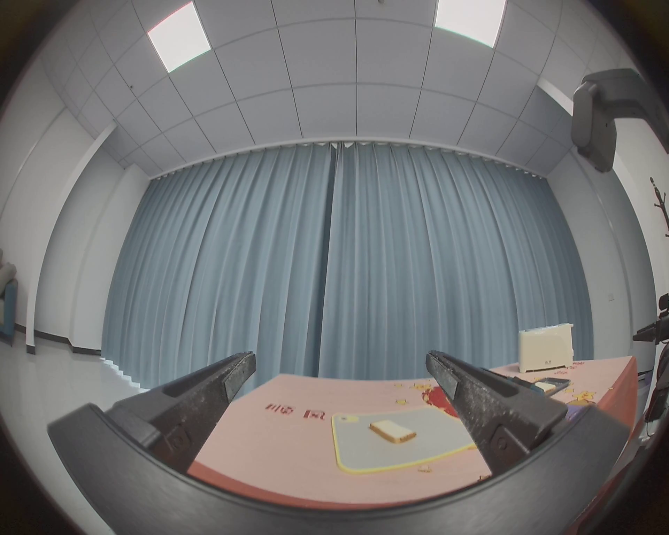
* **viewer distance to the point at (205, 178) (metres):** 1.827
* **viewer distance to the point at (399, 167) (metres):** 1.645
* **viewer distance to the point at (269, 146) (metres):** 1.850
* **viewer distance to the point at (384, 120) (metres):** 1.530
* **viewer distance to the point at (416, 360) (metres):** 1.070
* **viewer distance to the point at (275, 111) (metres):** 1.453
